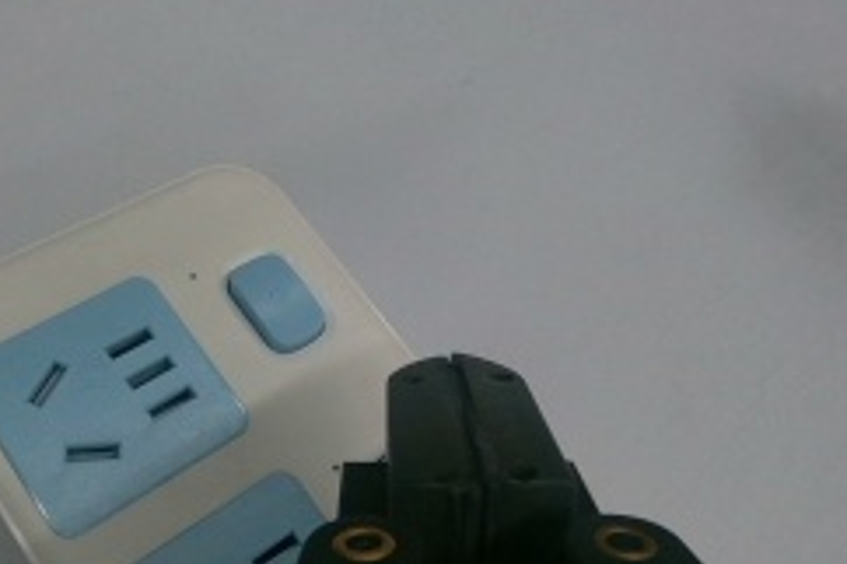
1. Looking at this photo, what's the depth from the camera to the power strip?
13.3 cm
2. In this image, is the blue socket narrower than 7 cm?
Yes
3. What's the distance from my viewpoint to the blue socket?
12.0 cm
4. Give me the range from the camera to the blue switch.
13.2 cm
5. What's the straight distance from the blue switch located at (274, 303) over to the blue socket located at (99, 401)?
3.3 cm
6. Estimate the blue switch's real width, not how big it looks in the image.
1.2 cm
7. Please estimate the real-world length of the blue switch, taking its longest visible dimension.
1.8 cm
